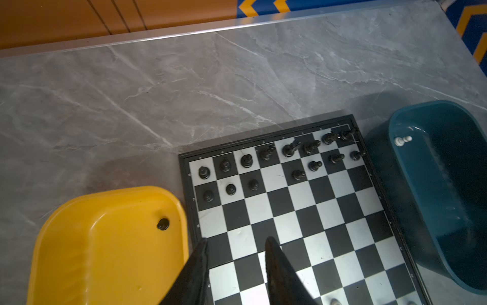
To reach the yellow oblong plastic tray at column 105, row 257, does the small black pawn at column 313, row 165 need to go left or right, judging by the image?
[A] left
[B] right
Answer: A
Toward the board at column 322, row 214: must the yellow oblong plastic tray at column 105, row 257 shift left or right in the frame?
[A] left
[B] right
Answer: B
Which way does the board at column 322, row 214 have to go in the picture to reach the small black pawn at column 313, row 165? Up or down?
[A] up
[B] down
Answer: A
